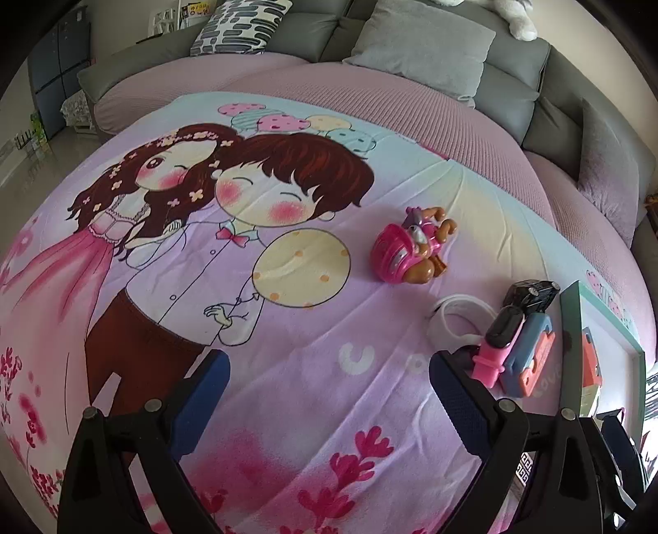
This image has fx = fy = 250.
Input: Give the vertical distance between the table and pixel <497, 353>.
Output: It's 3.8 centimetres up.
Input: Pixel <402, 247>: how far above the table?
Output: It's 3.2 centimetres up.
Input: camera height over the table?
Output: The camera is at 14.1 centimetres.
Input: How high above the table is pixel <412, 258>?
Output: It's 2.9 centimetres up.
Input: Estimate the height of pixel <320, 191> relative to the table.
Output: It's 0.0 centimetres up.
